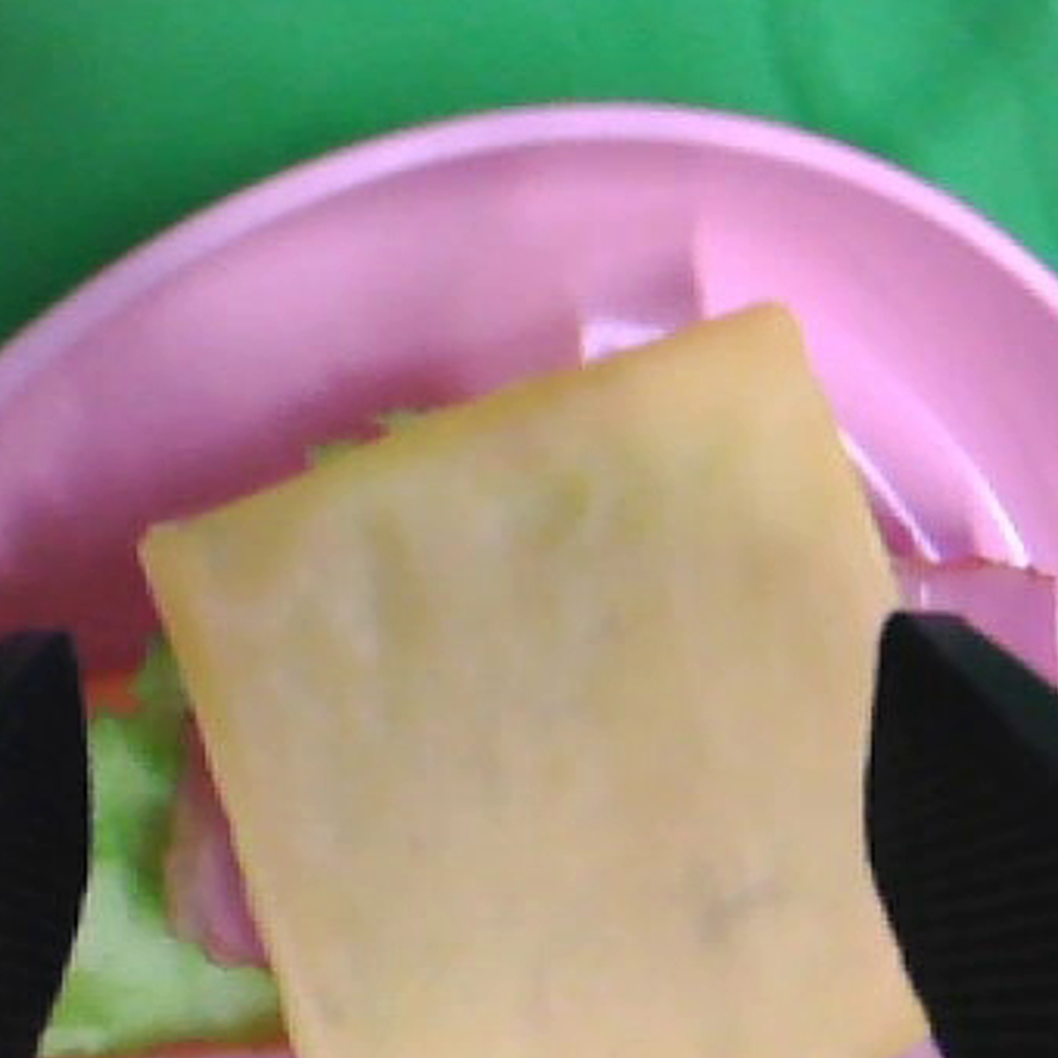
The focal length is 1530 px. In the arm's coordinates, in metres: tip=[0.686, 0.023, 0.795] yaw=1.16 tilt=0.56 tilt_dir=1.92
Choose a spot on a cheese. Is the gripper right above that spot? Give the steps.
Cheese: pixel (527, 667)
Spot straight below the gripper: (319, 649)
Error right in the image ≈ 0.023 m
Error up in the image ≈ -0.003 m
Image right, in the arm's axes = (cos(yaw), sin(yaw)) = (cos(1.16), sin(1.16)) = (0.399, 0.917)
Image up, in the arm's axes = (-sin(yaw), cos(yaw)) = (-0.917, 0.399)
Move = error right × image right + error up × image up = 0.023 × (0.399, 0.917) + (-0.003) × (-0.917, 0.399) = (0.012, 0.020) m
Target = tip + move = (0.686, 0.023) + (0.012, 0.020) = (0.698, 0.043) m
Distance to move = √(0.012² + 0.020²) = 0.023 m
Lined up (within 0.02 m)? 0.023 ≥ 0.02, so no
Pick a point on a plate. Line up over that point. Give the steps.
Plate: pixel (430, 262)
Spot straight below the gripper: (319, 649)
Error right in the image ≈ 0.019 m
Error up in the image ≈ 0.040 m
Image right, in the arm's axes = (cos(yaw), sin(yaw)) = (cos(1.16), sin(1.16)) = (0.399, 0.917)
Image up, in the arm's axes = (-sin(yaw), cos(yaw)) = (-0.917, 0.399)
Move = error right × image right + error up × image up = 0.019 × (0.399, 0.917) + 0.040 × (-0.917, 0.399) = (-0.029, 0.033) m
Target = tip + move = (0.686, 0.023) + (-0.029, 0.033) = (0.657, 0.056) m
Distance to move = √((-0.029)² + 0.033²) = 0.044 m
Lined up before the move (within 0.02 m)? 0.044 ≥ 0.02, so no
